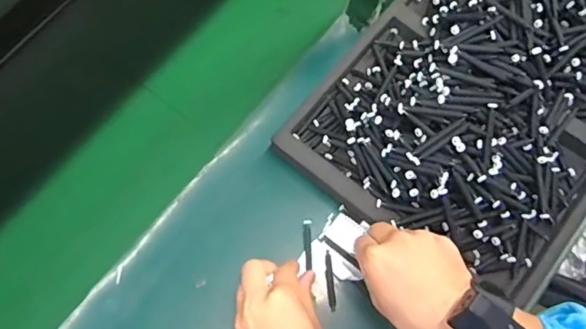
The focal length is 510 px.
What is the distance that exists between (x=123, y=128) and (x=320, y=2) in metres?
0.30

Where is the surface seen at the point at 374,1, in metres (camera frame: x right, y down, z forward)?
(0.090, -0.181, 0.582)

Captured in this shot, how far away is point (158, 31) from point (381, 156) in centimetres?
40.9

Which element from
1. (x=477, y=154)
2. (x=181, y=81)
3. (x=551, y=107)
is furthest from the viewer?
(x=181, y=81)

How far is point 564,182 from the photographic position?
562mm

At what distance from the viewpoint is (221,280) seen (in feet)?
1.75

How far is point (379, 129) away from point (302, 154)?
83 millimetres

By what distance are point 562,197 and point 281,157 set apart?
29.3cm

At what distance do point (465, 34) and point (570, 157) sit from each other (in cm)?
18.1

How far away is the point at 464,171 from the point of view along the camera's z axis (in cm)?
50.6

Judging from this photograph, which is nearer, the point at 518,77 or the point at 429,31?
the point at 518,77

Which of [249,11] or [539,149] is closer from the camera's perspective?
[539,149]

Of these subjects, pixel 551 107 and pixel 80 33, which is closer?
pixel 551 107

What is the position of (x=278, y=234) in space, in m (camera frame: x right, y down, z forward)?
(-0.017, 0.076, 0.556)

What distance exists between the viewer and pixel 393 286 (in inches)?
17.30

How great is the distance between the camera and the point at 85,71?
0.73m

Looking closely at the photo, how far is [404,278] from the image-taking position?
439 mm

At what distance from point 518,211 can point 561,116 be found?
0.12m

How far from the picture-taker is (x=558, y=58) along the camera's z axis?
0.57 meters

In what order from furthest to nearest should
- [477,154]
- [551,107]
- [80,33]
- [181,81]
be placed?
[80,33], [181,81], [551,107], [477,154]

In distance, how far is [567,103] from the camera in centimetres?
57.9

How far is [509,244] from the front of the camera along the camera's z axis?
531 mm

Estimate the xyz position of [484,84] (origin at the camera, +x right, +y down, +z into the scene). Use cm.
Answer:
(18.4, -7.7, 51.1)
